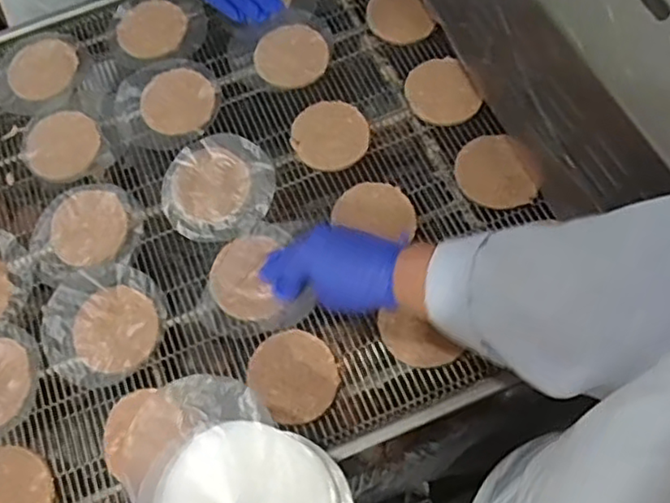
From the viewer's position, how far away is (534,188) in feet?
2.089

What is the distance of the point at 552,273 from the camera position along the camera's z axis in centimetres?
43.0

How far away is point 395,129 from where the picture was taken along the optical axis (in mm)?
703

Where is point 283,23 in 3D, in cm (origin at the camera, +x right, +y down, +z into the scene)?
(-6.2, -27.2, 76.5)

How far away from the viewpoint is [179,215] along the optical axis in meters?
0.669

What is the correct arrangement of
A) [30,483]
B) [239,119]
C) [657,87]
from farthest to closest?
[239,119]
[30,483]
[657,87]

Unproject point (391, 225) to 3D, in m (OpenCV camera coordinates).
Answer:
(0.057, -0.026, 0.652)

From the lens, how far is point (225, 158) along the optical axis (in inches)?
26.95

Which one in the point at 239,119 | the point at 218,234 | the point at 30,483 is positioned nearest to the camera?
the point at 30,483

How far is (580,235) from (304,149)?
1.110 feet

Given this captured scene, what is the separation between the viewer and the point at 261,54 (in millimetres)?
746

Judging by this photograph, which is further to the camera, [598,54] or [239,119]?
[239,119]

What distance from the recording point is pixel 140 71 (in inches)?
29.38

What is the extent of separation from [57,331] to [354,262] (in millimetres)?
310

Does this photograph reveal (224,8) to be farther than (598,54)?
Yes

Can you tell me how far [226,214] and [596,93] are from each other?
14.33 inches

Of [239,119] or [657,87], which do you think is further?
[239,119]

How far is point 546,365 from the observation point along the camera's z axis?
43.0 centimetres

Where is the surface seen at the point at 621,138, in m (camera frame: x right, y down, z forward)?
(0.211, -0.083, 0.476)

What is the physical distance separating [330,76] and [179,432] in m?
0.447

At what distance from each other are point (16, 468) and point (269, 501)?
26.3 centimetres

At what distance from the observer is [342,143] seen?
0.687 m

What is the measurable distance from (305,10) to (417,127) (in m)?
0.210
